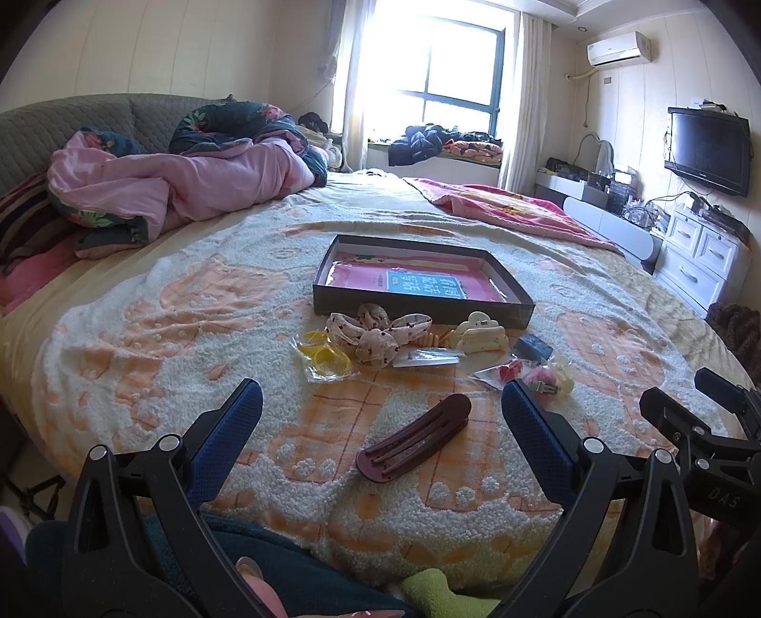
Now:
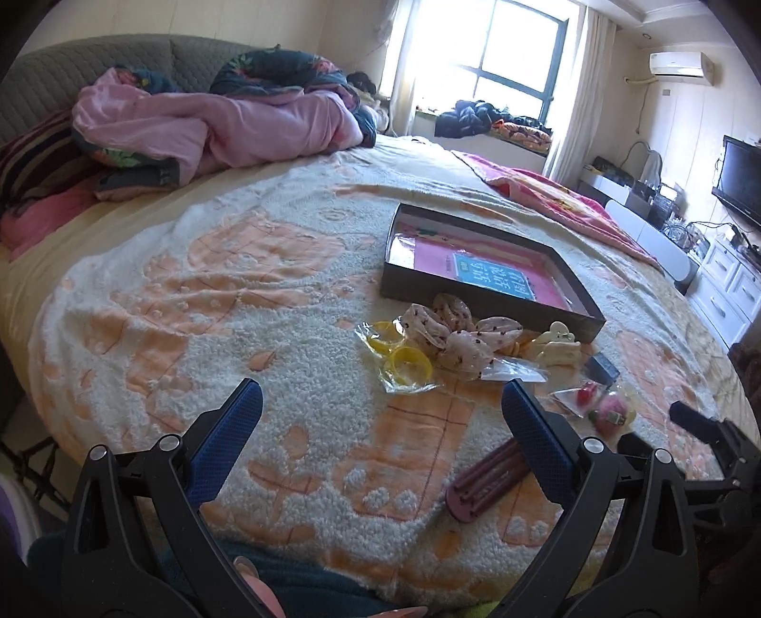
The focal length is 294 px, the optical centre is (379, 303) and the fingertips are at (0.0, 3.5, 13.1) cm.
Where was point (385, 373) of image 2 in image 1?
[309, 369]
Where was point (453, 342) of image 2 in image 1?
[366, 339]
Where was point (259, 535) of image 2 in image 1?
[214, 503]
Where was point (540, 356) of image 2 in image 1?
[460, 344]
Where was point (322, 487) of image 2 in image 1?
[259, 458]
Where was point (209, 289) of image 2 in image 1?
[177, 323]
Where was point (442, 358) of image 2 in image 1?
[358, 354]
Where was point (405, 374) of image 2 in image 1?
[326, 368]
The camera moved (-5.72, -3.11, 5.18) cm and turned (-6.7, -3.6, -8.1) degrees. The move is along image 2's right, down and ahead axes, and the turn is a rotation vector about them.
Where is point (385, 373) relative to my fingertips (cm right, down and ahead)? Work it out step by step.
In image 1: (309, 369)
Lens distortion: small
Without the rotation = (309, 369) rotated by (6.7, 3.6, 8.1) degrees = (323, 324)
Shift in x = 323 - 385 = -62 px
Pixels from centre = 323 - 379 = -56 px
Depth = (focal length * move right - pixels from centre * move ahead) / shift = (294 * (-5.72) - (-56) * 5.18) / (-62) = (-1681.68 - (-290.08)) / (-62) = -1391.6 / (-62) = 22.4 cm
Right of the camera ~ 0.5 cm
Down from the camera ~ 5.5 cm
From the fingertips = (right, down, depth) - fingertips = (0.5, 5.5, 22.4) - (0.0, 3.5, 13.1) = (0.5, 2.0, 9.3) cm
Would closing now pinch that exact spot? no
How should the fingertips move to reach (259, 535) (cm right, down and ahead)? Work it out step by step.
In image 1: (214, 503)
Lens distortion: too large to triangulate
Depth by eye ~ 12.0 cm
Right of the camera ~ -7.0 cm
Down from the camera ~ 13.6 cm
From the fingertips = (right, down, depth) - fingertips = (-7.0, 13.6, 12.0) - (0.0, 3.5, 13.1) = (-7.0, 10.1, -1.1) cm
Would closing now pinch that exact spot? no
